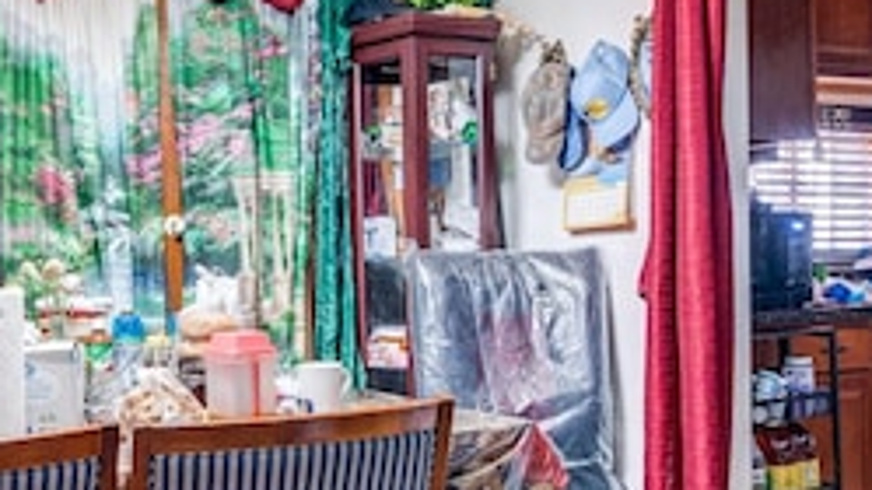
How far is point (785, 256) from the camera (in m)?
3.135
